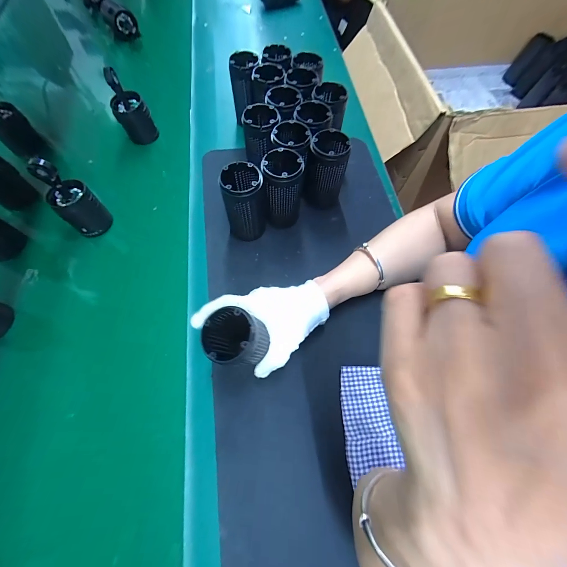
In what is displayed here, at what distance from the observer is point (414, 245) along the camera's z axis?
0.335 meters

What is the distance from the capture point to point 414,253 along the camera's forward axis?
33.3 centimetres

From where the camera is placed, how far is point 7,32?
86.3 centimetres

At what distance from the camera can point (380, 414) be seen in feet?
0.969

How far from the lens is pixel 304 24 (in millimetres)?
692

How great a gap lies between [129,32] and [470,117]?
30.40 inches

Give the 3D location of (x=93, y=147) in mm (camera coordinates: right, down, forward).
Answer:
(-865, -617, 1224)

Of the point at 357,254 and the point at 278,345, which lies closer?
the point at 278,345

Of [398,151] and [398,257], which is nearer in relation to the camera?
[398,257]

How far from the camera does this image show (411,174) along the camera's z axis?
570mm

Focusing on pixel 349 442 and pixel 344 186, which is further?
pixel 344 186

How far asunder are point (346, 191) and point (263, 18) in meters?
0.603

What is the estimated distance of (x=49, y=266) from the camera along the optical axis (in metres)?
0.489

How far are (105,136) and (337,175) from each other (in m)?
1.324

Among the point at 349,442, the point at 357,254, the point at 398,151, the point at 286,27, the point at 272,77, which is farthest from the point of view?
the point at 286,27

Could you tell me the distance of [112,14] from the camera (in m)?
0.630

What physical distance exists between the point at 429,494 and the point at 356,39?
85.8 cm

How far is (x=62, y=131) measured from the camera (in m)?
1.122

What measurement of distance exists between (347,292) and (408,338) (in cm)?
23.2

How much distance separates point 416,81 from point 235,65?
1.021 ft

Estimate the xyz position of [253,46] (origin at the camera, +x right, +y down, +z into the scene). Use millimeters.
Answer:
(-75, -596, 676)

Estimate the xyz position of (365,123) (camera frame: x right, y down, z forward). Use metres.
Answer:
(0.158, -0.308, 0.518)

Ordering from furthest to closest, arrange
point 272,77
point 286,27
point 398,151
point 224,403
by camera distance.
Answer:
point 286,27
point 398,151
point 272,77
point 224,403
